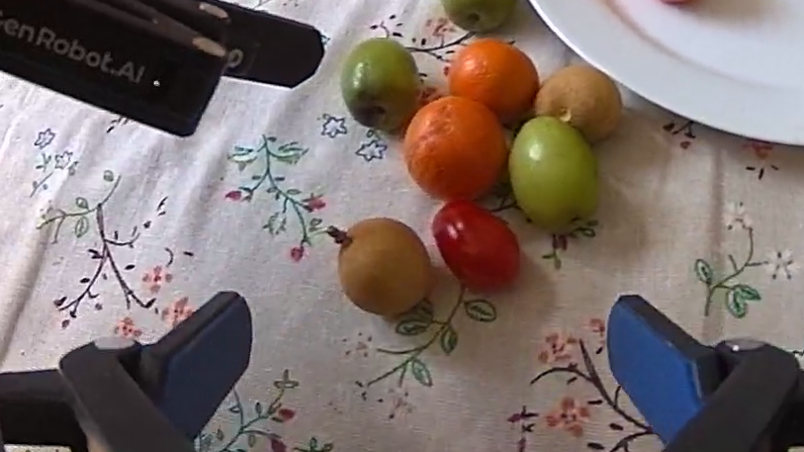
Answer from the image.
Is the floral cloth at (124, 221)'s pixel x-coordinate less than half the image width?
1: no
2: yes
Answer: 2
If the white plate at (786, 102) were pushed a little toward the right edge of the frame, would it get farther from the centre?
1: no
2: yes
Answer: 2
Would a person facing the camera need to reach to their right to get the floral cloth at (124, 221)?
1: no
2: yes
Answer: 2
